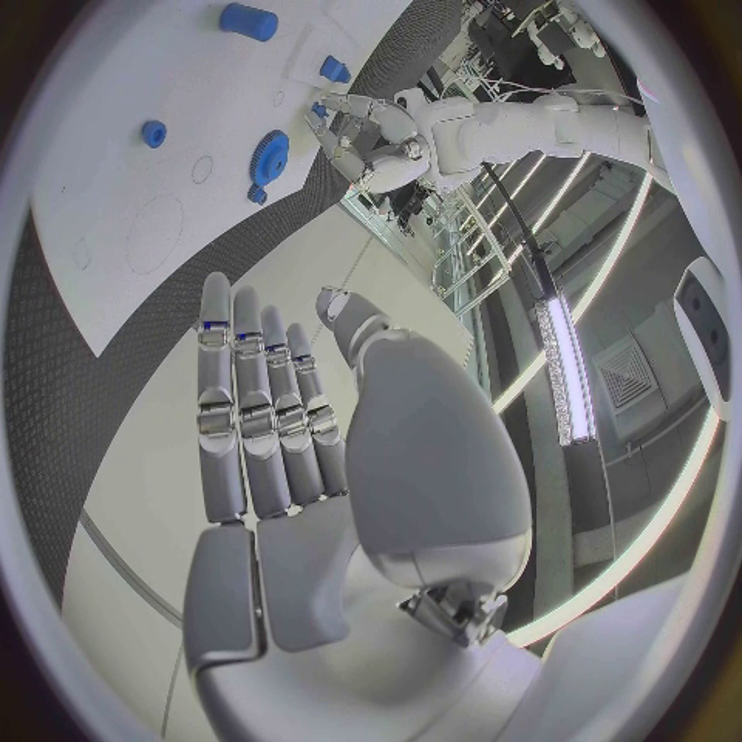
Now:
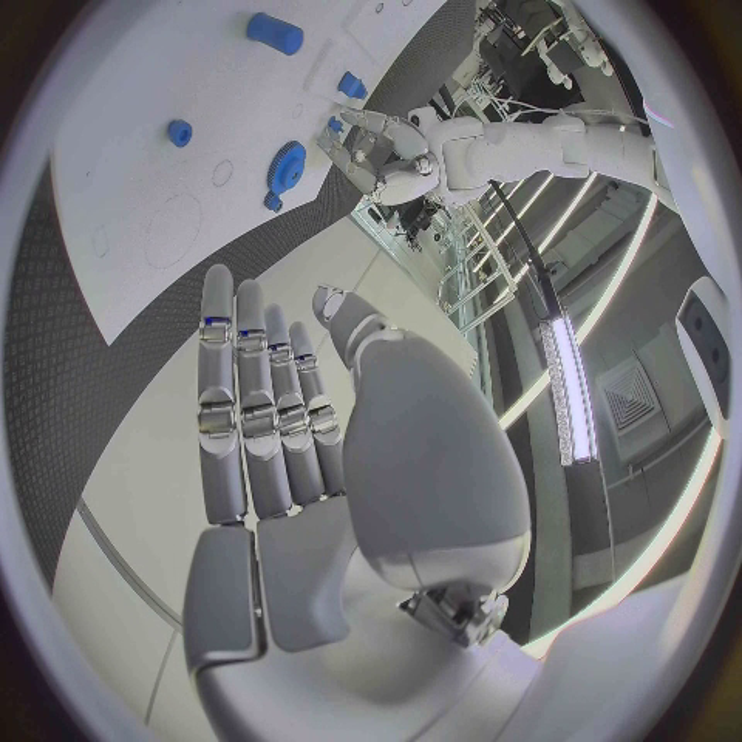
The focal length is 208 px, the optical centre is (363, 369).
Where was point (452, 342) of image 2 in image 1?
[449, 330]
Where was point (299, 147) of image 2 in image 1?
[281, 136]
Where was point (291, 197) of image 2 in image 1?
[276, 187]
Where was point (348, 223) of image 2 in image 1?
[338, 211]
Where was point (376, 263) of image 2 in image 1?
[368, 251]
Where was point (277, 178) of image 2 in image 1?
[260, 170]
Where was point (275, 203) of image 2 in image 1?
[260, 195]
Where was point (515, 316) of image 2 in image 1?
[510, 297]
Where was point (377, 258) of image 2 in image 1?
[370, 246]
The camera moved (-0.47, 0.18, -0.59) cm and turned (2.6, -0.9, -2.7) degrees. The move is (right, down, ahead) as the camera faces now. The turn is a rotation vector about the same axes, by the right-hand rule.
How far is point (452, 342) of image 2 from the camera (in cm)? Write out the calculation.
Match in image 1: (449, 330)
Lens distortion: small
With the camera's turn undone = (449, 330) rotated by (-2.6, 0.9, 2.7) degrees = (454, 344)
Parallax in x = 454 − 452 = 2 px, too small to triangulate
Depth by eye ≈ 117.6 cm
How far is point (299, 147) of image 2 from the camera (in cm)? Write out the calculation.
Match in image 1: (281, 136)
Lens distortion: too large to triangulate
Depth by eye ≈ 19.2 cm
